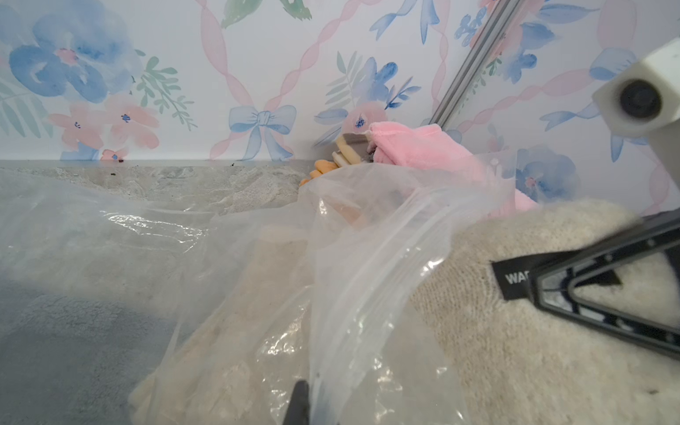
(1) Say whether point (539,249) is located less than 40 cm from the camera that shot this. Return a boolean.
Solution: true
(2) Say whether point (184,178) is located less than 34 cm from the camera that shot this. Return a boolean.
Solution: false
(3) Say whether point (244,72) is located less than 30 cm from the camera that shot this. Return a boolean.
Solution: false
